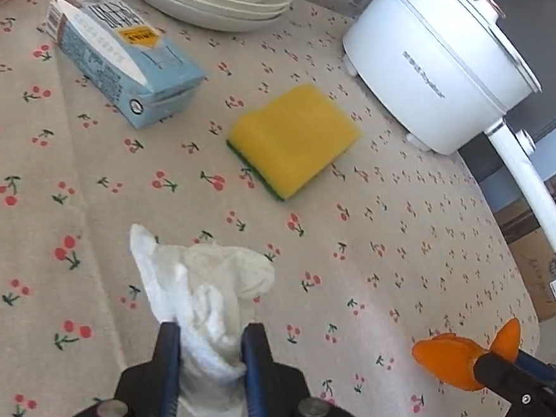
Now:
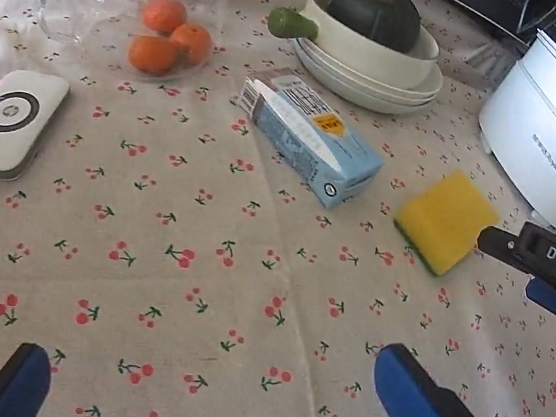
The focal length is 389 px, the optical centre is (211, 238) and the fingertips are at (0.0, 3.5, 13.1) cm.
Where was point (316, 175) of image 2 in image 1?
[121, 93]
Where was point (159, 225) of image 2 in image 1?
out of view
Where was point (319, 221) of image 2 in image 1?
[128, 145]
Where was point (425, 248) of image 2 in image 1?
[265, 169]
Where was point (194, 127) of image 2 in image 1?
out of view
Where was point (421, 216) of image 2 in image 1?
[258, 132]
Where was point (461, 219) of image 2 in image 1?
[309, 134]
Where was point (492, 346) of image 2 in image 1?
[364, 277]
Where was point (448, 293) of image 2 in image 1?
[300, 219]
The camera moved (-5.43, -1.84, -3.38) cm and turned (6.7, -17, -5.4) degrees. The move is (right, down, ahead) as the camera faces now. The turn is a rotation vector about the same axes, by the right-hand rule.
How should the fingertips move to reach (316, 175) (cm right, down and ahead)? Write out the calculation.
Match in image 1: (121, 93)
Lens distortion: too large to triangulate
Depth by eye ≈ 26.7 cm
Right of the camera ≈ 7.5 cm
Down from the camera ≈ -4.5 cm
From the fingertips = (right, down, depth) − fingertips = (7.5, -4.5, 26.7) − (0.0, 3.5, 13.1) = (7.5, -8.0, 13.6) cm
If I closed now, would that point be between the fingertips? no
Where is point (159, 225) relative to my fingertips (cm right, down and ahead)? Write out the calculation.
Match in image 1: out of view, so can't triangulate
Depth by eye ≈ 23.9 cm
Right of the camera = (x − centre x) × depth ÷ focal length = (159 − 211) × 23.9 ÷ 389 = -3.2 cm
Down from the camera = (y − centre y) × depth ÷ focal length = (225 − 238) × 23.9 ÷ 389 = -0.8 cm
From the fingertips = (right, down, depth) − fingertips = (-3.2, -0.8, 23.9) − (0.0, 3.5, 13.1) = (-3.2, -4.3, 10.8) cm
If I closed now, would that point be between the fingertips? no
